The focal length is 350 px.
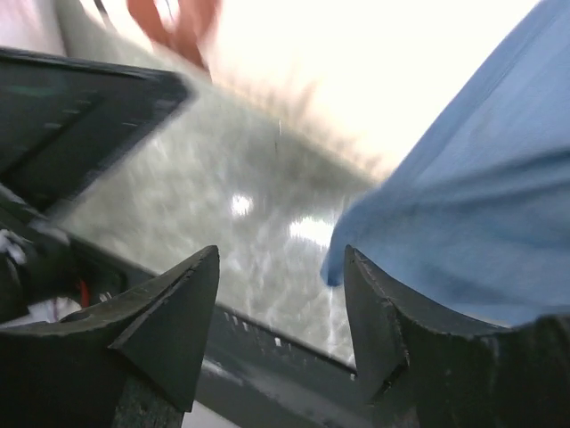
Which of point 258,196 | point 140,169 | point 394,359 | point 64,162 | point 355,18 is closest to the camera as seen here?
point 394,359

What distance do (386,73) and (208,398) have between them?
376 millimetres

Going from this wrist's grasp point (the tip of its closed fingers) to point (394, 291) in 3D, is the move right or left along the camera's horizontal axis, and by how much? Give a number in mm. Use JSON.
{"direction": "right", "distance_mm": 33}

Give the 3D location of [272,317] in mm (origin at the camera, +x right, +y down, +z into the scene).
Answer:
(-19, 106, 351)

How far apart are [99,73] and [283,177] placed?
209 millimetres

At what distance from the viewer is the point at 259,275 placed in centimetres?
35.2

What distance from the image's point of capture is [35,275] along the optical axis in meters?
0.409

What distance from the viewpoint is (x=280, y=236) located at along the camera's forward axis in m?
0.338

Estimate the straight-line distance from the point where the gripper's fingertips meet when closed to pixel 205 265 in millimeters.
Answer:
35

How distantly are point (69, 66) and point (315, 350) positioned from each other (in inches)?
11.69

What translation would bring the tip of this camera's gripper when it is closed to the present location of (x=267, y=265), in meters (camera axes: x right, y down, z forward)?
(-0.019, 0.034, 0.198)

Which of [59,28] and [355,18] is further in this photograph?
[59,28]

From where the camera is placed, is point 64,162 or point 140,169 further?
point 140,169

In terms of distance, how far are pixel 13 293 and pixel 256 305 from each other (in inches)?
10.55

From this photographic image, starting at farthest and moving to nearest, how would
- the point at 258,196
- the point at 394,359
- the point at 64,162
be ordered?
1. the point at 258,196
2. the point at 64,162
3. the point at 394,359

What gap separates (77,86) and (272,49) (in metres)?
0.134

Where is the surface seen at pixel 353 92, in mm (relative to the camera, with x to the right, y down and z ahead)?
(37, -73, 214)

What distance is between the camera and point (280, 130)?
328 millimetres

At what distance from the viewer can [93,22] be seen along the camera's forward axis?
41.3 cm

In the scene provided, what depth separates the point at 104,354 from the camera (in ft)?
0.202

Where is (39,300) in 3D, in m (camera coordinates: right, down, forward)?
(-0.304, 0.107, 0.416)

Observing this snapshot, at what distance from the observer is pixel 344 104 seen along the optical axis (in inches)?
8.55

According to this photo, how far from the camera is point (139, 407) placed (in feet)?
0.250

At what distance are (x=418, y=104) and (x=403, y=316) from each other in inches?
6.23

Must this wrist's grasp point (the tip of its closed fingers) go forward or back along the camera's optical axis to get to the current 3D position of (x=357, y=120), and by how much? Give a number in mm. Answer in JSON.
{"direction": "forward", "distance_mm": 67}

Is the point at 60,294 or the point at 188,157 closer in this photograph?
the point at 188,157

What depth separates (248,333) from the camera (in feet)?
1.187
